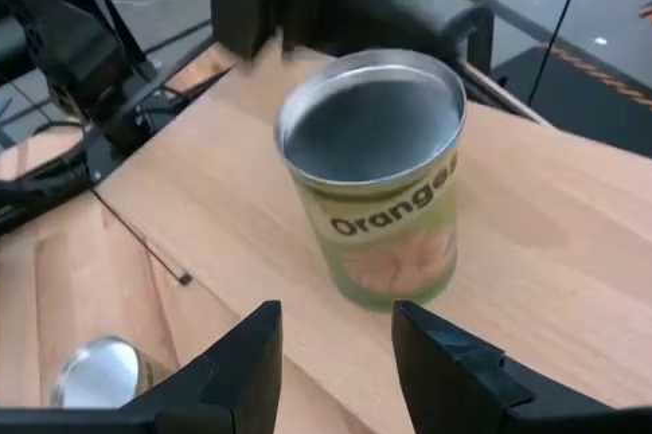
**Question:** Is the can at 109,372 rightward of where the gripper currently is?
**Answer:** Nope

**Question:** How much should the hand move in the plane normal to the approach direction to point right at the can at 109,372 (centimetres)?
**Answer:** left by 14.4 and down by 13.4

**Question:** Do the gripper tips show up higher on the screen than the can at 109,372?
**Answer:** Yep

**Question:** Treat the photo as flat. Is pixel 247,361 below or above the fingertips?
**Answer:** Below

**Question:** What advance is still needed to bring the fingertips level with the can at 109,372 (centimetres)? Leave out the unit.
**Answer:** 15.2

